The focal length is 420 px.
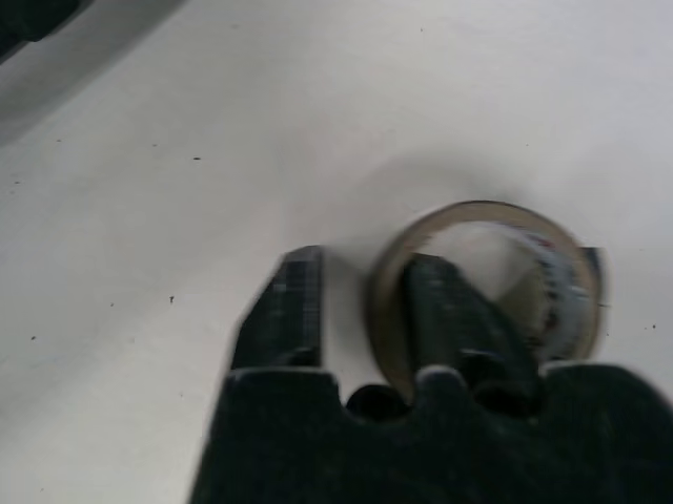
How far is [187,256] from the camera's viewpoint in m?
0.107

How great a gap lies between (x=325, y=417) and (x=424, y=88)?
9.3cm

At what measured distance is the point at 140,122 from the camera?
11.2 centimetres

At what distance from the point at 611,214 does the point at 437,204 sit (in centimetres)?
4.3

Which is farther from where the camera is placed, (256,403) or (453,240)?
(453,240)

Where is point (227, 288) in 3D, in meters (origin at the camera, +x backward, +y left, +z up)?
(-0.105, 0.026, -0.009)

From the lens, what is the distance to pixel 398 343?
95 millimetres

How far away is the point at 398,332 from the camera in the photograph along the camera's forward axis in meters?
0.096

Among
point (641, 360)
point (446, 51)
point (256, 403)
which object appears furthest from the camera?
point (446, 51)

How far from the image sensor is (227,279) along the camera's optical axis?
10.6 cm

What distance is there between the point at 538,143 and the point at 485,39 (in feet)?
0.114

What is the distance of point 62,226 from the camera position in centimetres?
10.7

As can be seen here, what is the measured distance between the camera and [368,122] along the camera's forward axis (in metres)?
0.111

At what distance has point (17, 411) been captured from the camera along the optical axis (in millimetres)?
101

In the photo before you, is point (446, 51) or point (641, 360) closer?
point (641, 360)

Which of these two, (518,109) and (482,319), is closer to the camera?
(482,319)

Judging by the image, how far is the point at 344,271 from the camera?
4.07 inches

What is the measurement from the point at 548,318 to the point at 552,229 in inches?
0.87

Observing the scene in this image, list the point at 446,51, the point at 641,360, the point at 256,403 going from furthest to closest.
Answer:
the point at 446,51, the point at 641,360, the point at 256,403

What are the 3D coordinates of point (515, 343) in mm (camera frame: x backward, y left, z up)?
(-68, -30, -15)

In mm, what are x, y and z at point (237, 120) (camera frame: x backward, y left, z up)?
(-111, 25, 35)

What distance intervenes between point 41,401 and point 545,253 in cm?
12.9
